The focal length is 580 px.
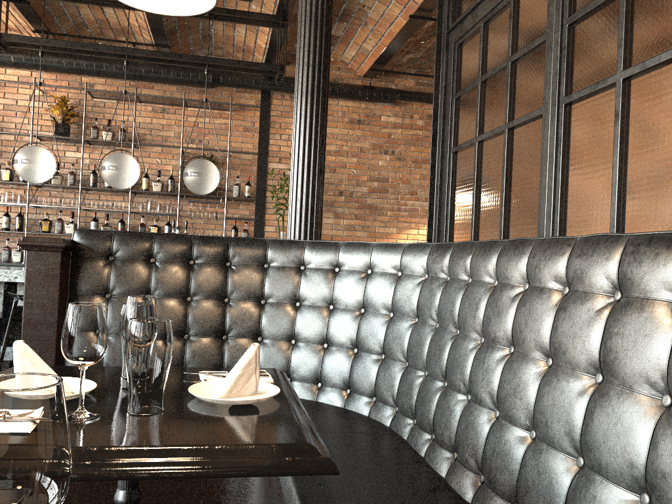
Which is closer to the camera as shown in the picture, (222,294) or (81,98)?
(222,294)

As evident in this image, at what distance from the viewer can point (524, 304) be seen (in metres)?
1.52

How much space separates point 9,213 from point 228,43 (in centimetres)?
336

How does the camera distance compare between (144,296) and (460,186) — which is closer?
(144,296)

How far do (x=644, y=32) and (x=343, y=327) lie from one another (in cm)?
156

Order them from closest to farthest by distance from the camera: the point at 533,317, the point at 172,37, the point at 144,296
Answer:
the point at 533,317
the point at 144,296
the point at 172,37

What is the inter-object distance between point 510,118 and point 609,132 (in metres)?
0.72

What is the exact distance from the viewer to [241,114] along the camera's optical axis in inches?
299

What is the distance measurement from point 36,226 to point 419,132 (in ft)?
16.2

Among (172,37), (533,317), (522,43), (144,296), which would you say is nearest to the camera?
(533,317)

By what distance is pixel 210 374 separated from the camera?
169 centimetres

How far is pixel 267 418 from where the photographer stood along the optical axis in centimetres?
131

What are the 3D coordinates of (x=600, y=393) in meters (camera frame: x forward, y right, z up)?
(1.16, 0.53, -0.28)

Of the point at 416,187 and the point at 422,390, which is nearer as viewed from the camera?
the point at 422,390

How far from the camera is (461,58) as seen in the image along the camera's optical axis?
128 inches

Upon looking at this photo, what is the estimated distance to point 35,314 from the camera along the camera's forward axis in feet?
8.18

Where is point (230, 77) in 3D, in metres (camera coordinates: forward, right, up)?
(6.91, -1.25, 2.08)

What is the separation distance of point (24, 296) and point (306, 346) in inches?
48.3

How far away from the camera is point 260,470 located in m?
1.08

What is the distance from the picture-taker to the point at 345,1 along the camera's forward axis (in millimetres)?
5798

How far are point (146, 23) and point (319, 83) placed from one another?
12.3 ft

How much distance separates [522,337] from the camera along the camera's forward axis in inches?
58.3

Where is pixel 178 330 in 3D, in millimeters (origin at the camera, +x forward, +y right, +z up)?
(2664, -722, -359)
